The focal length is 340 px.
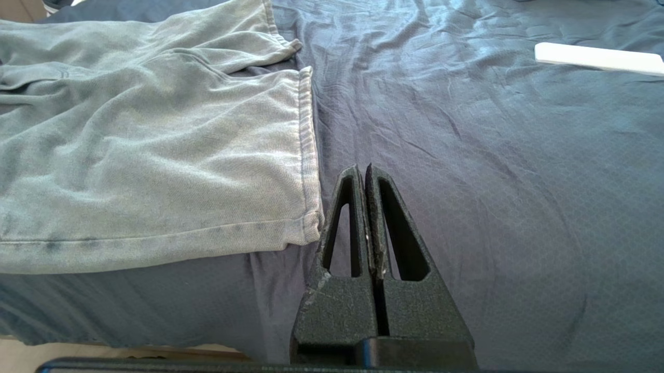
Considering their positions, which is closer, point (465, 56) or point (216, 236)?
point (216, 236)

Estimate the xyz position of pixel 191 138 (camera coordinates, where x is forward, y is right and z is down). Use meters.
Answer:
(0.396, -0.174, -0.055)

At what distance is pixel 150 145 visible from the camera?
38.2 centimetres

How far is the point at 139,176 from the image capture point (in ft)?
1.18

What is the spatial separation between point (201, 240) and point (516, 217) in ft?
1.09

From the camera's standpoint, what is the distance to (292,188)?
14.43 inches

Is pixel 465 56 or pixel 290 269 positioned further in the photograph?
pixel 465 56

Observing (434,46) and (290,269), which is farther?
(434,46)

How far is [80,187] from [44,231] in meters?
0.06

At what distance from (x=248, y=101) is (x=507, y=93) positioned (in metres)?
0.36

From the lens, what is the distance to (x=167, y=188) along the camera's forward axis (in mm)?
356

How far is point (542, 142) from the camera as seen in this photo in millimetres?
410

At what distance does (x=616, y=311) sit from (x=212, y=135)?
460 mm

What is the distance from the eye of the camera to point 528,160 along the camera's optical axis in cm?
39.3

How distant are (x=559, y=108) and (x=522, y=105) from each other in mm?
50

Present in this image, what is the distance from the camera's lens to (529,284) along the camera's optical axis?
32.3 cm

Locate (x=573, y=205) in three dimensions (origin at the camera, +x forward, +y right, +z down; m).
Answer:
(0.356, 0.256, 0.024)

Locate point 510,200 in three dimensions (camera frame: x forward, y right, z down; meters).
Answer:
(0.362, 0.190, 0.018)

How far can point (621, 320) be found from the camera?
302 millimetres

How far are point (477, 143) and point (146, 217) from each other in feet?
1.29

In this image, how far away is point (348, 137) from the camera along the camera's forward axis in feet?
1.36
